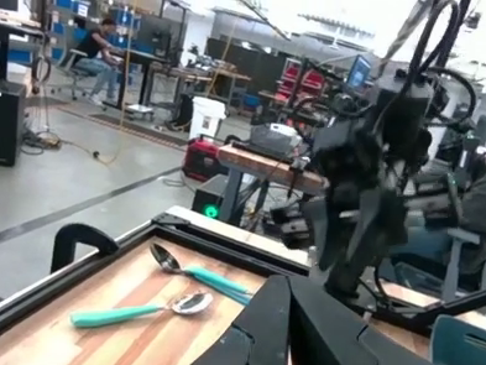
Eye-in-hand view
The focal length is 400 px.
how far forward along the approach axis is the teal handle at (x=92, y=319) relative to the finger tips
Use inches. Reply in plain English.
Ignoring sideways offset, the teal handle at (x=92, y=319) is ahead of the fingertips along the gripper's axis by 12.6 inches.
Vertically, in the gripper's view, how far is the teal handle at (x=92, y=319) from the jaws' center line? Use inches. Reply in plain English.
The gripper's vertical error to the teal handle at (x=92, y=319), expressed in its own frame, is 8.6 inches down.
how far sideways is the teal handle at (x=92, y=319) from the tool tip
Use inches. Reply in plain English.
To be in line with the teal handle at (x=92, y=319), the fingertips should slide 8.1 inches left.
